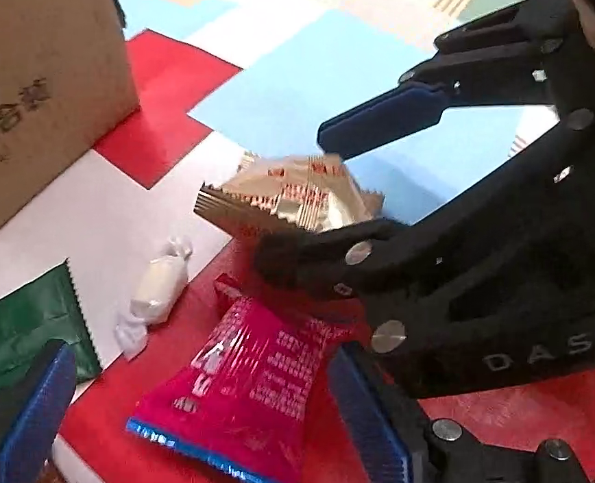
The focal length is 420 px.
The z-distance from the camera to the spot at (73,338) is 145mm.
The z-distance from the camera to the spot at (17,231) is 169mm.
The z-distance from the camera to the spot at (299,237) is 122mm.
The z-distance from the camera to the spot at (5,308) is 145mm.
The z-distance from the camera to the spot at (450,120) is 232mm.
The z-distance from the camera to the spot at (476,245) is 85mm.
